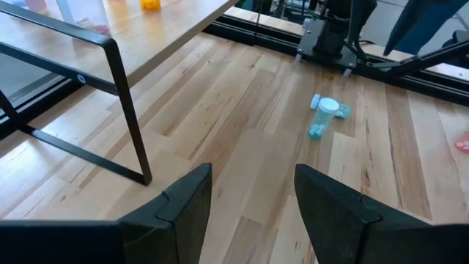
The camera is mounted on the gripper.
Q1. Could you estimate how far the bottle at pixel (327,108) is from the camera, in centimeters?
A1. Roughly 32.6 centimeters.

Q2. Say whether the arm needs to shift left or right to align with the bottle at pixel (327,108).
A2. Easy: right.

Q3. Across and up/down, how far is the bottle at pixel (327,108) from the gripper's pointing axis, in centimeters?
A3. The gripper should go 11.5 centimeters right and 2.3 centimeters down.

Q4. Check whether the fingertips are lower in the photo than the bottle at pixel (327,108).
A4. Yes.

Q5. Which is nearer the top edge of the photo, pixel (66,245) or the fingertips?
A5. The fingertips are nearer the top of the photo than pixel (66,245).

